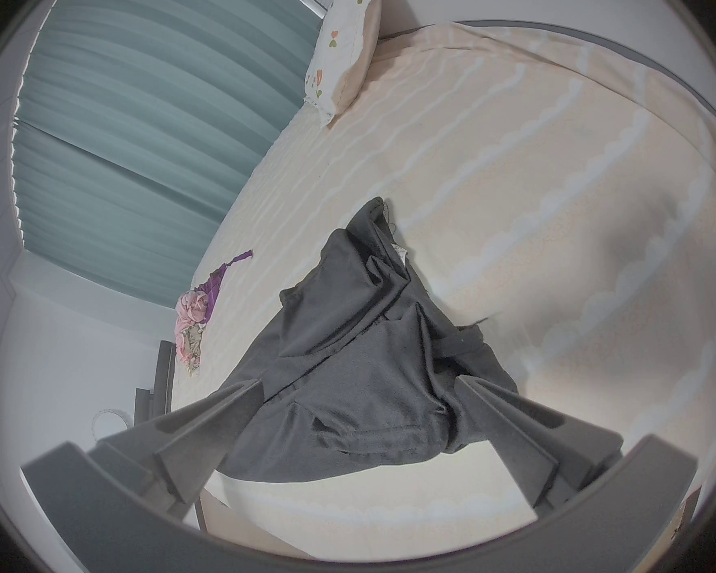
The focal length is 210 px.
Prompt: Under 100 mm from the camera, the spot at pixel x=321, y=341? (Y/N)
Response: N

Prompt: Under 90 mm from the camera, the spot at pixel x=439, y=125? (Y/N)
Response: N

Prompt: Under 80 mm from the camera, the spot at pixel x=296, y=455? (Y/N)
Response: N

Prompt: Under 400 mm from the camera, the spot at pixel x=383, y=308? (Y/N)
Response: Y

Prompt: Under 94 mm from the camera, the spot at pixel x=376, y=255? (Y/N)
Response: N

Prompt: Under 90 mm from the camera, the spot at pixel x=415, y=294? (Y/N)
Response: N

